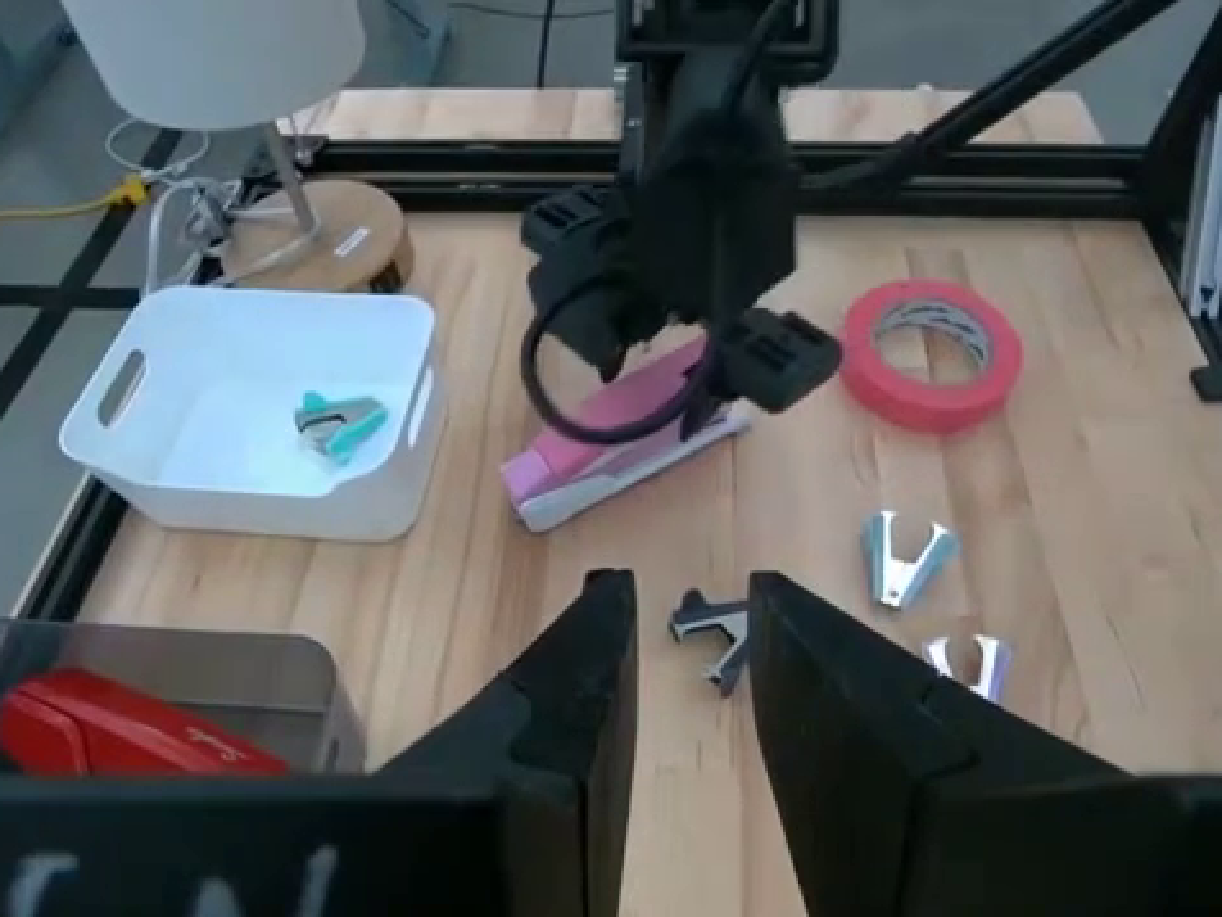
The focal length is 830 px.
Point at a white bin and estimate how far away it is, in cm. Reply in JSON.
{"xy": [178, 427], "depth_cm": 54.7}
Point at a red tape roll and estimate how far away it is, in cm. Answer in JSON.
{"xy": [912, 304], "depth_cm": 59.0}
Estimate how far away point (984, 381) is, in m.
0.54
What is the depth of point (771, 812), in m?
0.41
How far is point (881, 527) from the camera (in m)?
0.48
